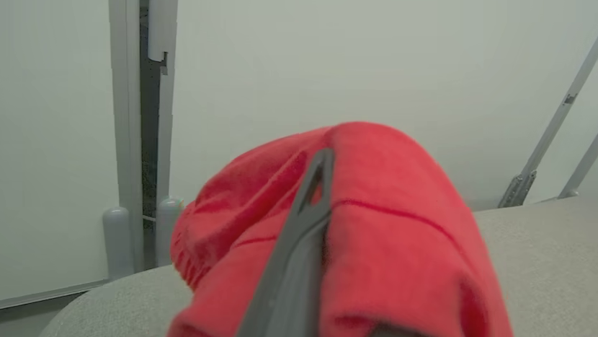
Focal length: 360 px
**Which of these is closer to the viewer: the spot at pixel (573, 163) or the spot at pixel (584, 322)?**
spot at pixel (584, 322)

**is the camera less than 53 centimetres away from the spot at pixel (48, 13)**
yes

**Estimate the distance from the camera to the spot at pixel (555, 141). Give it in centimetres.**
96.3

**From where the camera stands, is the spot at pixel (29, 41) or the spot at pixel (138, 111) closer?**
spot at pixel (29, 41)

